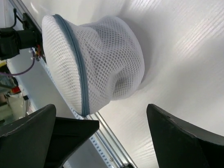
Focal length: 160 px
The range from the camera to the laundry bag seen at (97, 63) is 18.1 centimeters.
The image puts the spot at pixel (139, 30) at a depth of 26.8 centimeters.
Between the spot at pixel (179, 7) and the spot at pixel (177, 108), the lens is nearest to the spot at pixel (179, 7).
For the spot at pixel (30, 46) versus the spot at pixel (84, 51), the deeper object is the spot at pixel (30, 46).
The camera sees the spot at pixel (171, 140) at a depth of 9.8 centimeters.
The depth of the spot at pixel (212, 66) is 21.1 centimeters.
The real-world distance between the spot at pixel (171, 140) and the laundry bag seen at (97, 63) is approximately 11.4 centimeters.
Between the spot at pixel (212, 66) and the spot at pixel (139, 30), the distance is 12.1 centimeters.
